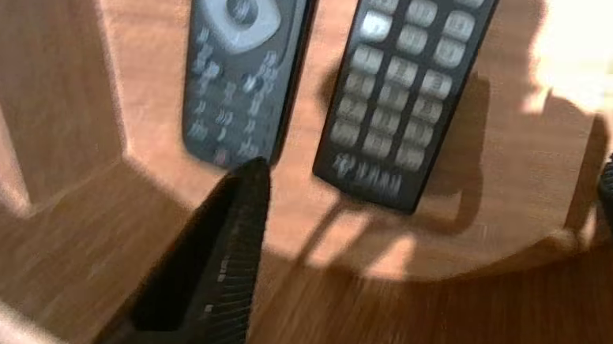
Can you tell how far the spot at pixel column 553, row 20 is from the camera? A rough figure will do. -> The camera is 7in from the spot at pixel column 553, row 20.
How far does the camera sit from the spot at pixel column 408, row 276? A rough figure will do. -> Estimated at 10in.
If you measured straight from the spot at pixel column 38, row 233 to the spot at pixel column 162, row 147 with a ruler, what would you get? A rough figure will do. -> About 3in apart.
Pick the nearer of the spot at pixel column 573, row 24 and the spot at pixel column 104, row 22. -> The spot at pixel column 573, row 24.
